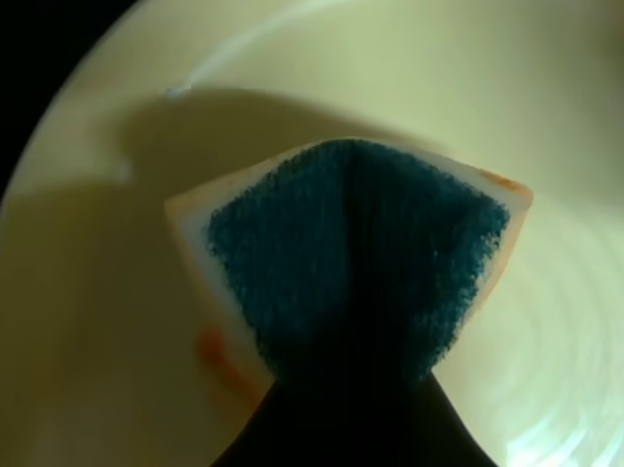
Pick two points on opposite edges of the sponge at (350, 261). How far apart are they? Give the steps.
Actual size ≈ 3.4 cm
Edges: (346, 140), (355, 376)
Apparent size = √((355 − 346)² + (376 − 140)²) = 236 px
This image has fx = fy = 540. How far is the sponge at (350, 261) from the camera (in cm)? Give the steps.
Distance from the camera = focal length × actual size / apparent size = 540 × 3.4 / 236 = 7.8 cm
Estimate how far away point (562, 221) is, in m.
0.119
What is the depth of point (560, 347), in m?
0.115
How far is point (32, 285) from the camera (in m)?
0.102
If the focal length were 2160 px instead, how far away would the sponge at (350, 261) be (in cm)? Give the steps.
Distance from the camera = focal length × actual size / apparent size = 2160 × 3.4 / 236 = 31.1 cm
